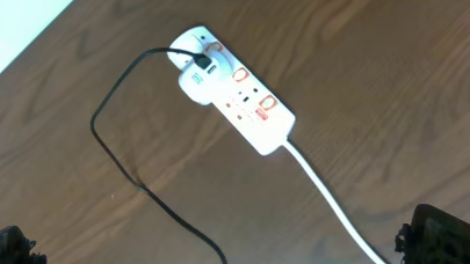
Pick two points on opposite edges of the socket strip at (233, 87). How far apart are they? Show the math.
True size ≈ 6.6 cm
Edge pixels: (214, 106), (250, 71)
Apparent size = √((250 - 214)² + (106 - 71)²) = 50 px
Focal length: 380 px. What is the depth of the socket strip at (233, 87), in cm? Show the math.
Distance = focal length · true size / apparent size = 380 · 6.6 / 50 = 50.2 cm
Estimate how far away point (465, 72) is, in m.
0.447
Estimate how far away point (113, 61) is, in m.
0.593
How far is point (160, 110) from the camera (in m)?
0.554
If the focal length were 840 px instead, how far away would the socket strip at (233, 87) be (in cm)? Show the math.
Distance = focal length · true size / apparent size = 840 · 6.6 / 50 = 110.9 cm
